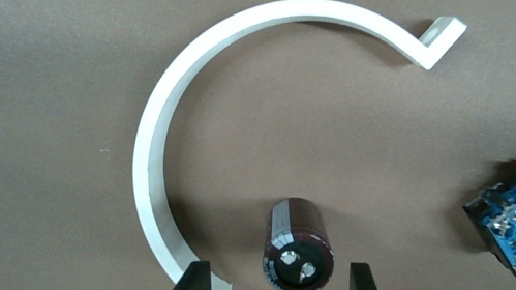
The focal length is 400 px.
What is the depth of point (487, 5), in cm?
19.7
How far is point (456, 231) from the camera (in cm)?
21.6
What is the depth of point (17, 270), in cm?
20.5
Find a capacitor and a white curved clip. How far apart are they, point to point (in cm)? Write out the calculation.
Capacitor: at (299, 247), depth ≈ 16.3 cm
White curved clip: at (153, 123), depth ≈ 17.3 cm
Offset in the image plane ≈ 8.1 cm
Depth offset = 17.3 - 16.3 = 1.0 cm
Total distance = sqrt(offset in the image plane^2 + depth offset^2) = sqrt(8.1^2 + 1.0^2) = 8.2 cm
